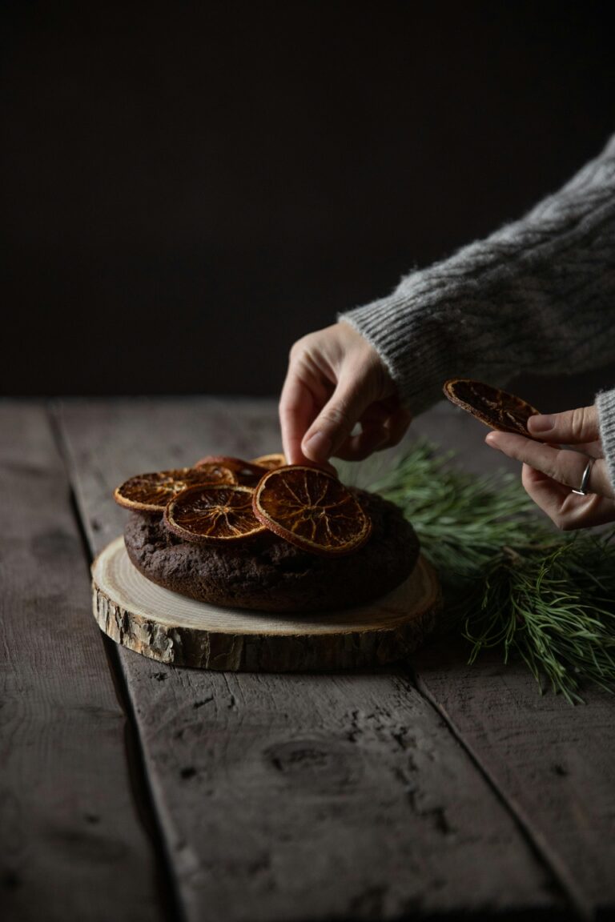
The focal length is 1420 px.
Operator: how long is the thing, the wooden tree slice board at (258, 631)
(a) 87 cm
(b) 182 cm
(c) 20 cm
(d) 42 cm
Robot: c
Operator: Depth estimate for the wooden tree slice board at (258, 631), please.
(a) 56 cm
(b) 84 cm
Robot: b
